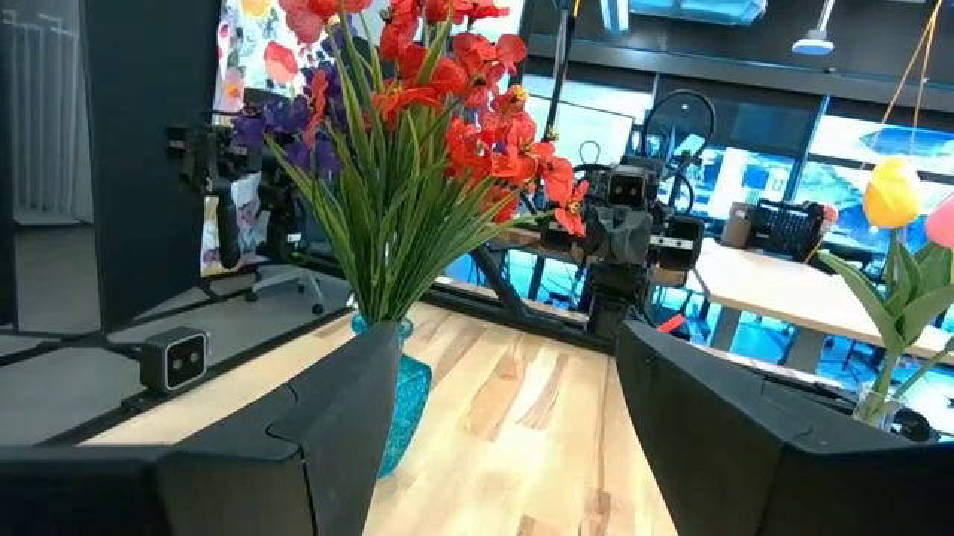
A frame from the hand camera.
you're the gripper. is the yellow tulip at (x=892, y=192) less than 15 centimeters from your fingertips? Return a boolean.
False
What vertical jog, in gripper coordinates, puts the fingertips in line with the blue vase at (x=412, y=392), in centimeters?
Down by 16.4 centimeters.
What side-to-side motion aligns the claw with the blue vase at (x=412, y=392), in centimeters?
Left by 5.8 centimeters.
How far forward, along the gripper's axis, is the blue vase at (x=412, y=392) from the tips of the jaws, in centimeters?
21.3 centimeters.
